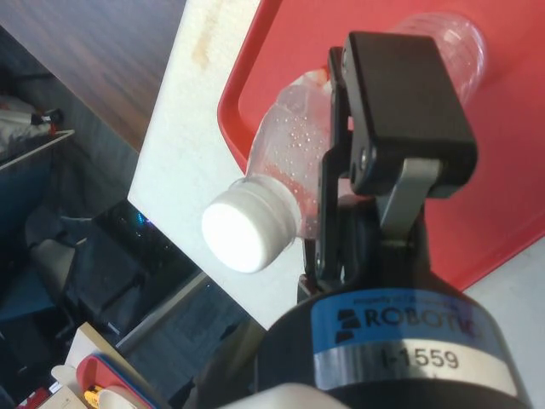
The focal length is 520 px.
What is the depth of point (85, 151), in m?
2.151
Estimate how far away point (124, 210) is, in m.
1.488
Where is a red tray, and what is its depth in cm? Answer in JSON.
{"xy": [479, 227], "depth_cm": 39.2}
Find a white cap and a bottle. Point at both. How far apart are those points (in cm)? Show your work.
White cap: at (249, 223), depth: about 18.4 cm
Bottle: at (267, 209), depth: about 18.9 cm
Difference in the image plane: about 0.8 cm
Depth difference = 18.9 - 18.4 = 0.5 cm
Distance = sqrt(difference in the image plane^2 + depth difference^2) = sqrt(0.8^2 + 0.5^2) = 0.9 cm
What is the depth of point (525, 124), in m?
0.335
